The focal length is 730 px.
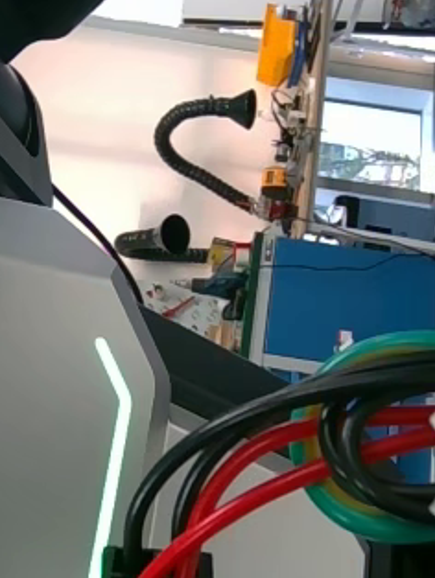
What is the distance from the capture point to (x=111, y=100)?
368.2 cm

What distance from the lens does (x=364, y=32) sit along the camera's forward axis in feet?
12.088

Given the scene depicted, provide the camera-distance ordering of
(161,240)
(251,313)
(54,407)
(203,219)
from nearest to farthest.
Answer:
1. (54,407)
2. (251,313)
3. (161,240)
4. (203,219)

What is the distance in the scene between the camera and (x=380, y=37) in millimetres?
3693

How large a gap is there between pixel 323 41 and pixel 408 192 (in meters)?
0.736

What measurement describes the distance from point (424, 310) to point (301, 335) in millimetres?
451

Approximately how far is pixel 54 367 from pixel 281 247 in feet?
7.993

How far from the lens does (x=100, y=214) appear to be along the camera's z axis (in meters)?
3.425

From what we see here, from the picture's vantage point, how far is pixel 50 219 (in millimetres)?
257

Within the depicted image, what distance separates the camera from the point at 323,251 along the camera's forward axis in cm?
264.0

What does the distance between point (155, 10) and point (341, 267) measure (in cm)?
211.1

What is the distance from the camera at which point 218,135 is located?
3.494m

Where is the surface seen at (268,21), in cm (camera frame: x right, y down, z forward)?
(22.9, -124.0, 344.5)

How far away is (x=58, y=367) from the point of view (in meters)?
0.212

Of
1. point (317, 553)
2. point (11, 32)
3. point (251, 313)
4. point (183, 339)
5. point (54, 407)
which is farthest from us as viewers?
point (251, 313)

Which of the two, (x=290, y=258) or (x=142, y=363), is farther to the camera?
(x=290, y=258)

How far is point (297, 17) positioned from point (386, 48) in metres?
0.513

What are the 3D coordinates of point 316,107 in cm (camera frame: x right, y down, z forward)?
(37.4, -69.4, 285.9)

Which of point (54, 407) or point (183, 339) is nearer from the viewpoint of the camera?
point (54, 407)

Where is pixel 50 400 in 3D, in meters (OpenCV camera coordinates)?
(-0.049, 0.033, 0.209)

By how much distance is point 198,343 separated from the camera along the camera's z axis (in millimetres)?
291

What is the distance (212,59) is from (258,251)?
1588 mm

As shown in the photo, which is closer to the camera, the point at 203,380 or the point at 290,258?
the point at 203,380
